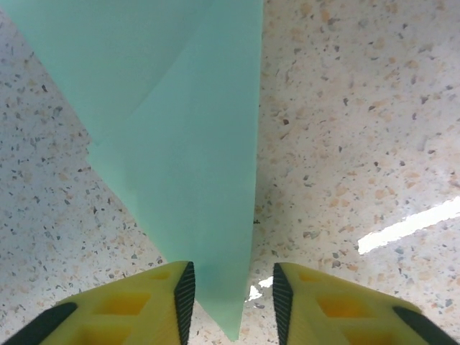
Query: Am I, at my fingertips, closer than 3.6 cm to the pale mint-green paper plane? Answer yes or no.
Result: no
